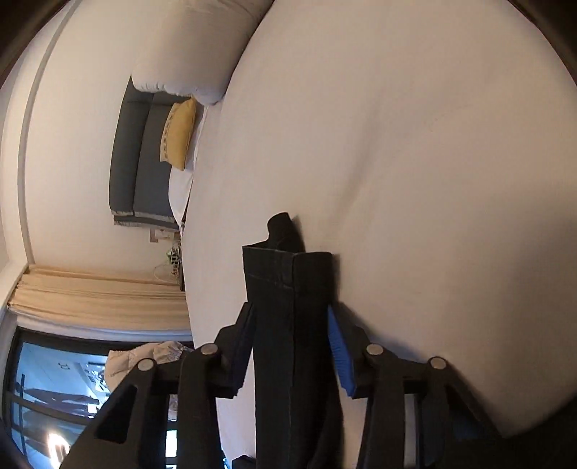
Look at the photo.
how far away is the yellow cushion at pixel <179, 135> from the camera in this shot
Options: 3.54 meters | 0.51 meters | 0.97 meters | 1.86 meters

0.97 meters

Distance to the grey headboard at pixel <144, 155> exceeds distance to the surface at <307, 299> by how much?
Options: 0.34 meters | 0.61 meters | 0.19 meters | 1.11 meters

1.11 meters

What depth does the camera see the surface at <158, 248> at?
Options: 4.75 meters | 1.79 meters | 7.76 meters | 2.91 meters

1.79 meters

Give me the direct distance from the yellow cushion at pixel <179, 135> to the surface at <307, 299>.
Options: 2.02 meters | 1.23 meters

1.23 meters

